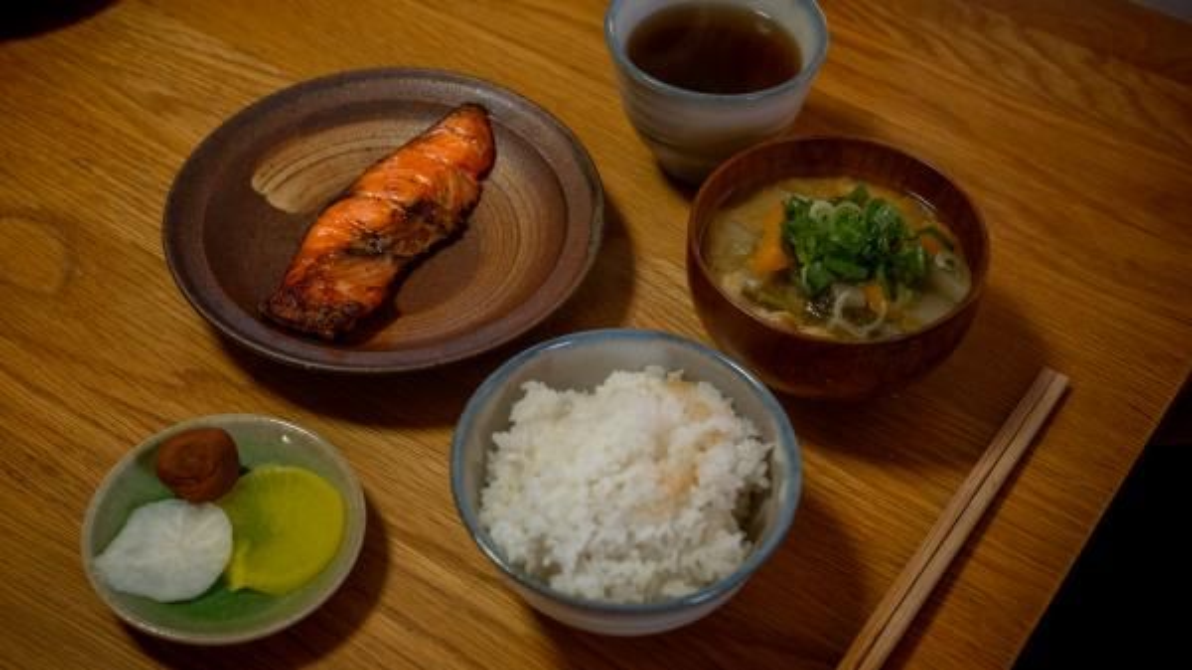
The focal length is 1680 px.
Ranking the yellow pickled radish and the small round dish seen at column 322, row 158 by depth, the farther comes out as the small round dish.
In the real scene, the grilled salmon fillet seen at column 384, row 225 and the small round dish seen at column 322, row 158 are separated by 0.058 m, point to point.
Measured from the camera, the farther of the white pickled radish slice and the grilled salmon fillet is the grilled salmon fillet.
